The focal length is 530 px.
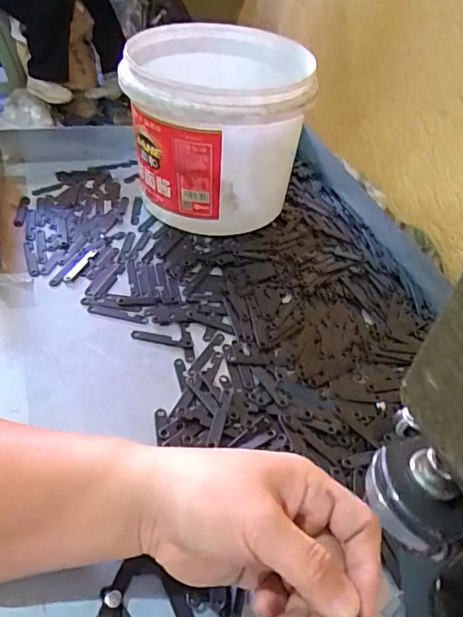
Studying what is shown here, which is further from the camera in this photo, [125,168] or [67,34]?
[67,34]

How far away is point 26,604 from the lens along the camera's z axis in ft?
0.94

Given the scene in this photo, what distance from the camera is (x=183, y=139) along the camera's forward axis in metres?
0.47

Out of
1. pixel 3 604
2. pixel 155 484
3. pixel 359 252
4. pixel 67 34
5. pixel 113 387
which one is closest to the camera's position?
pixel 155 484

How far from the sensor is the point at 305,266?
520 millimetres

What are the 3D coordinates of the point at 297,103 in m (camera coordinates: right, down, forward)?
(0.059, -0.183, 0.466)

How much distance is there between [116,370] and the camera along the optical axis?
41.2cm

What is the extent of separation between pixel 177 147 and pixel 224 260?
116mm

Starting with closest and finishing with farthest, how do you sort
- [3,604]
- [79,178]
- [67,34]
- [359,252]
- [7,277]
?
[3,604] < [7,277] < [359,252] < [79,178] < [67,34]

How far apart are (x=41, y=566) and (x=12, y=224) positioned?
35.7cm

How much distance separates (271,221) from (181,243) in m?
0.11

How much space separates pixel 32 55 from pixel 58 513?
2.33 m

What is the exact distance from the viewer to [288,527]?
234mm

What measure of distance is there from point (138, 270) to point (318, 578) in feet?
1.10

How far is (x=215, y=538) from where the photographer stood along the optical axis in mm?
237

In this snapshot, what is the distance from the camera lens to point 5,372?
0.39 meters

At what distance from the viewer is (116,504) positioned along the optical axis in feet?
0.84

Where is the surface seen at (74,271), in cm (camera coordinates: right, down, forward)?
(-14.3, -3.4, 48.5)

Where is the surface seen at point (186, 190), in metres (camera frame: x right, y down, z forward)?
(-0.044, -0.115, 0.512)

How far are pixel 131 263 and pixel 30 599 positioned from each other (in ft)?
0.97

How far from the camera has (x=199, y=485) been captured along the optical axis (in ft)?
0.82

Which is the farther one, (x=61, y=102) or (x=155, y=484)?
(x=61, y=102)
